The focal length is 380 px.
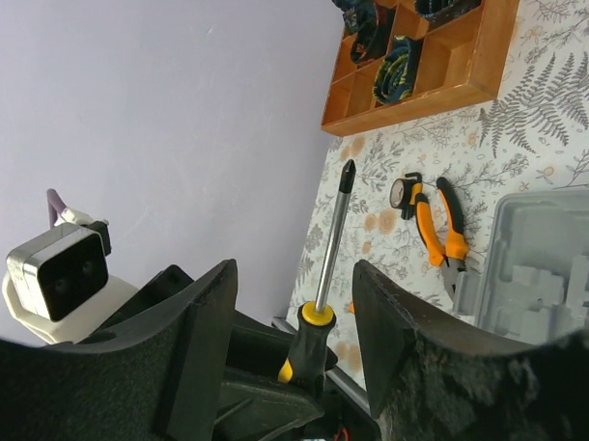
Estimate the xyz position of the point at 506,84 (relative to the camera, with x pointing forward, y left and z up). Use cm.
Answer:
(41.0, -23.2, 14.9)

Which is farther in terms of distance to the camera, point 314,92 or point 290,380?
point 314,92

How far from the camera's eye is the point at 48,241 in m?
0.203

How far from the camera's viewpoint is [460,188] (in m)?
0.438

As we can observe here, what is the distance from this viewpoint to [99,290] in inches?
9.00

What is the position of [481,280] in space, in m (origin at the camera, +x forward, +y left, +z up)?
(0.358, -0.178, -0.057)

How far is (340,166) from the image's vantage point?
2.318 feet

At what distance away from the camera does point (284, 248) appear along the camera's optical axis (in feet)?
2.664

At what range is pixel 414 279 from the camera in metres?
0.470

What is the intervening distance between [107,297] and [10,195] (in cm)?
53.0

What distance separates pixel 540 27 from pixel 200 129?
0.549 metres

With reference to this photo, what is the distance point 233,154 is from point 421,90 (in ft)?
1.289

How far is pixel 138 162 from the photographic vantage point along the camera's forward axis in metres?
0.686

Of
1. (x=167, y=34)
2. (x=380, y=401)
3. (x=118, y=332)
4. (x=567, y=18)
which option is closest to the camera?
(x=118, y=332)

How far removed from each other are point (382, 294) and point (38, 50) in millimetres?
732

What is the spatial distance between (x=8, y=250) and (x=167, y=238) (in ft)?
0.831

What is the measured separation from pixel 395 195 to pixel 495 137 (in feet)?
0.484

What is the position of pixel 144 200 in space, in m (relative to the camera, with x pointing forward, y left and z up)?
(0.697, 0.277, 0.037)

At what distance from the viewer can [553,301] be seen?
30.2 centimetres

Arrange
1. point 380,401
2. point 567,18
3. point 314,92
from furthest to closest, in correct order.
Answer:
point 314,92
point 567,18
point 380,401

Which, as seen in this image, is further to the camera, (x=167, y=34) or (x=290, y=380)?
(x=167, y=34)

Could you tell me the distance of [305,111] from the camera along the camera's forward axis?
798mm
